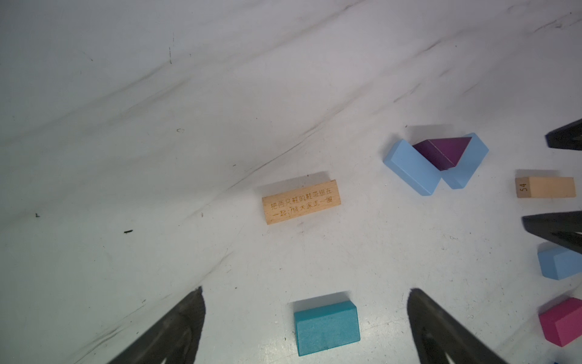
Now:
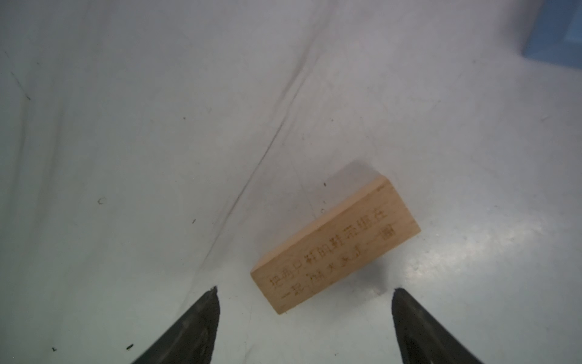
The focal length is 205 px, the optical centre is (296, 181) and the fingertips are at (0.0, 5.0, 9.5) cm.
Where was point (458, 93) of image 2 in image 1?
[363, 164]
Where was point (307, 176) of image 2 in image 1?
[301, 168]
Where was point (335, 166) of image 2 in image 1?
[314, 170]
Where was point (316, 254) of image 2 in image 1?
[297, 199]
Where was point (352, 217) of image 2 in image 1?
[318, 188]
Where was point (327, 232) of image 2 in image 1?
[306, 191]
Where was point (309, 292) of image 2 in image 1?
[288, 216]
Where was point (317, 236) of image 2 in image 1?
[301, 191]
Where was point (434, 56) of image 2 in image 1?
[359, 148]
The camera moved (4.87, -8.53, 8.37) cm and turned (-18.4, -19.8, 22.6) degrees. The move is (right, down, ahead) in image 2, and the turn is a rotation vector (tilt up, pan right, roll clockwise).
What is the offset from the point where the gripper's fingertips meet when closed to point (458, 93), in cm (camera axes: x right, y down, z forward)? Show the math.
Match in image 1: (363, 164)
Lens distortion: small
Corrected for the turn = (363, 164) rotated by (18.4, 19.8, -22.6) degrees = (436, 32)
Shift in y = 32 − 93 = -61 px
Pixels from centre = 32 − 181 = -149 px
Depth = (focal length × move down − pixels from centre × move ahead) / shift = (205 × (-8.53) − (-149) × 8.37) / (-61) = (-1748.65 − (-1247.13)) / (-61) = -501.52 / (-61) = 8.2 cm
Right of the camera ≈ 6.5 cm
Down from the camera ≈ -3.3 cm
From the fingertips = (right, down, depth) − fingertips = (6.5, -3.3, 8.2) − (0.0, 5.0, 9.5) = (6.5, -8.3, -1.3) cm
Between the fingers? no
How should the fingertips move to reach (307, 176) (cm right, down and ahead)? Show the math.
Match in image 1: (301, 168)
Lens distortion: small
Corrected for the turn = (301, 168) rotated by (18.4, 19.8, -22.6) degrees = (357, 79)
Shift in y = 79 − 176 = -97 px
Pixels from centre = 79 − 181 = -102 px
Depth = (focal length × move down − pixels from centre × move ahead) / shift = (205 × (-8.53) − (-102) × 8.37) / (-97) = (-1748.65 − (-853.74)) / (-97) = -894.91 / (-97) = 9.2 cm
Right of the camera = (x − centre x) × depth / focal length = (307 − 296) × 9.2 / 205 = 0.5 cm
Down from the camera = (y − centre y) × depth / focal length = (176 − 181) × 9.2 / 205 = -0.2 cm
From the fingertips = (right, down, depth) − fingertips = (0.5, -0.2, 9.2) − (0.0, 5.0, 9.5) = (0.5, -5.2, -0.3) cm
Between the fingers? no
